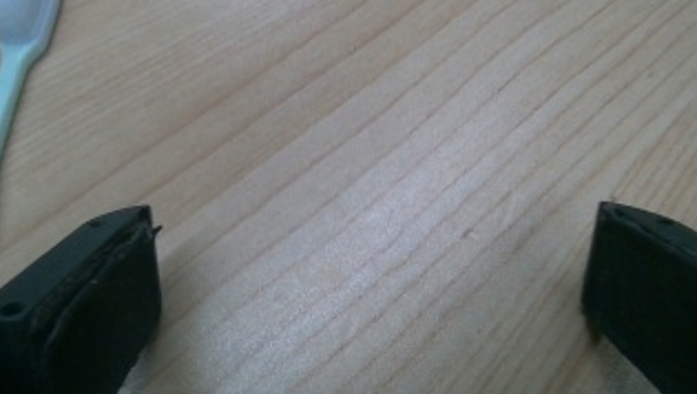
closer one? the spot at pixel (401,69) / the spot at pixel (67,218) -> spot at pixel (67,218)
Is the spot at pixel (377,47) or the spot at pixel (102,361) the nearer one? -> spot at pixel (102,361)
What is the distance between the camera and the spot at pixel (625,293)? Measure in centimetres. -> 8.0
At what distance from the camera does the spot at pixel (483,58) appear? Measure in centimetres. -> 13.0
